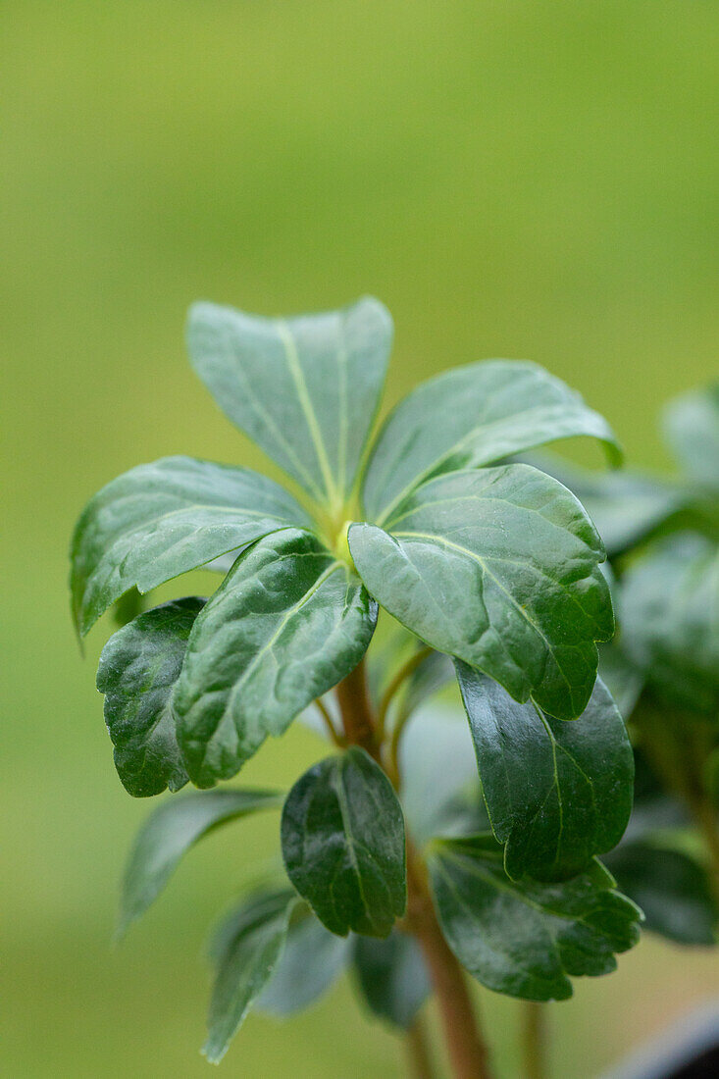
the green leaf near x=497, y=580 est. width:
3 centimeters
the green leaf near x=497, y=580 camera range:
24 centimeters
